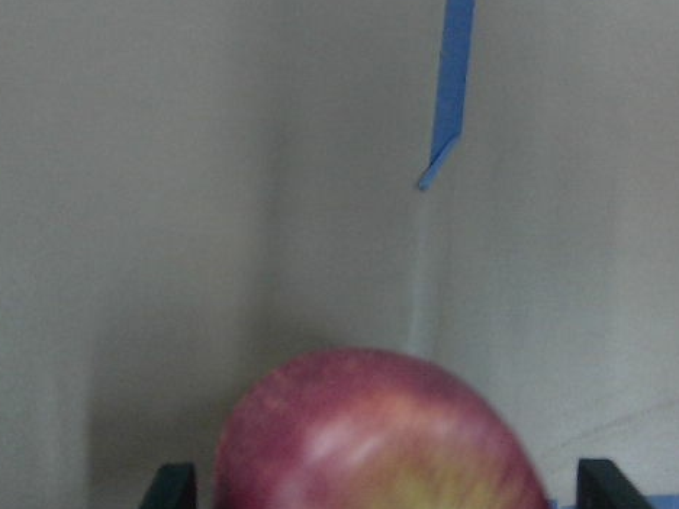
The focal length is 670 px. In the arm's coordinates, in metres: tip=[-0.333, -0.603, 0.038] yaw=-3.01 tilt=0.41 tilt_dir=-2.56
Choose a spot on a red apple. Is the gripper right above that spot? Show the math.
Red apple: at (366, 469)
Going straight down, the gripper lands at: (382, 480)
Gap right in the image ≈ -0.006 m
Gap up in the image ≈ 0.005 m
Image right, in the arm's axes = (cos(yaw), sin(yaw)) = (cos(-3.01), sin(-3.01)) = (-0.991, -0.131)
Image up, in the arm's axes = (-sin(yaw), cos(yaw)) = (0.131, -0.991)
Move = gap right · image right + gap up · image up = -0.006 · (-0.991, -0.131) + 0.005 · (0.131, -0.991) = (0.007, -0.004) m
New position = tip + move = (-0.333, -0.603) + (0.007, -0.004) = (-0.326, -0.607) m
Length of the move = √(0.007² + (-0.004)²) = 0.008 m
Lined up (within 0.02 m)? 0.008 < 0.02, so yes
